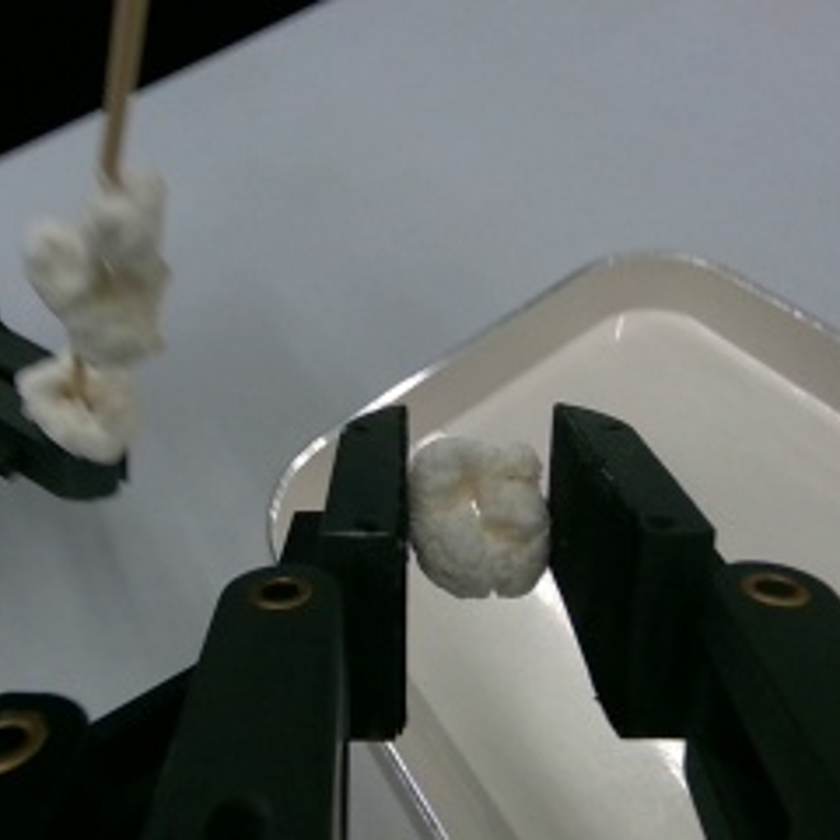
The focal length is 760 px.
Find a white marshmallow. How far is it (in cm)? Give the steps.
Position in the image: (481, 516)
Edge pixels: (479, 442), (479, 596)
Span in pixels = 596 - 442 = 154 px
Actual span ≈ 2.0 cm
Depth = focal length × actual span / span in pixels = 760 × 2.0 / 154 = 9.9 cm
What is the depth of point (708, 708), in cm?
7.0
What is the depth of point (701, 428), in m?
0.206
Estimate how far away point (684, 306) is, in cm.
22.9
